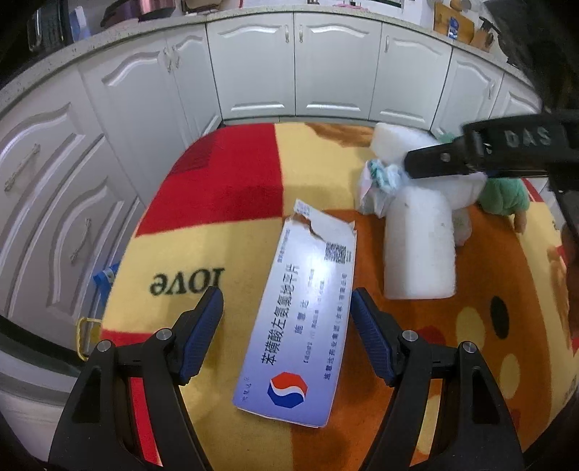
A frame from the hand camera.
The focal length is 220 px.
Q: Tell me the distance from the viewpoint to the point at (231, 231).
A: 160 millimeters
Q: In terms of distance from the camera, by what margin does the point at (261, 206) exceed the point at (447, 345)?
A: 70 millimeters
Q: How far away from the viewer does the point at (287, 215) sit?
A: 166 millimeters
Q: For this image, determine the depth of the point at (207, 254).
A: 149 millimeters
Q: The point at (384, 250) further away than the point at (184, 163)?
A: No
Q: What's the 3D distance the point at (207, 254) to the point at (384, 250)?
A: 121 millimeters
